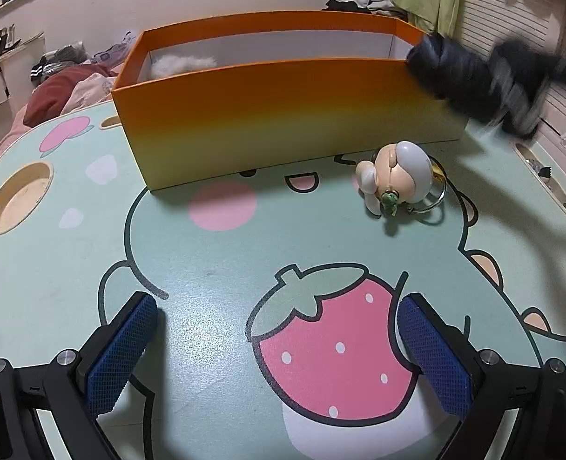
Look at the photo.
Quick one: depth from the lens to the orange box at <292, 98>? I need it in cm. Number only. 14.9
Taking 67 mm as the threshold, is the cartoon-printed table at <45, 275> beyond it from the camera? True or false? True.
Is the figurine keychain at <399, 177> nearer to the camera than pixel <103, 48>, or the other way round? figurine keychain at <399, 177>
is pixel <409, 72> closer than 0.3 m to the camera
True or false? True.
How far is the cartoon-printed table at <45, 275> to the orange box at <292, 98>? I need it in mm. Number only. 186
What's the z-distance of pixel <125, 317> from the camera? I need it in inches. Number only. 3.7
